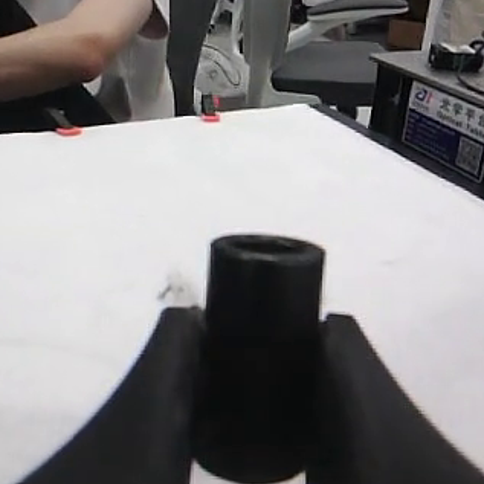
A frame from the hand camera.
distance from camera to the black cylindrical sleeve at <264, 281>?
4 inches.

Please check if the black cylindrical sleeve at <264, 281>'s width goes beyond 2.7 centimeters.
No.

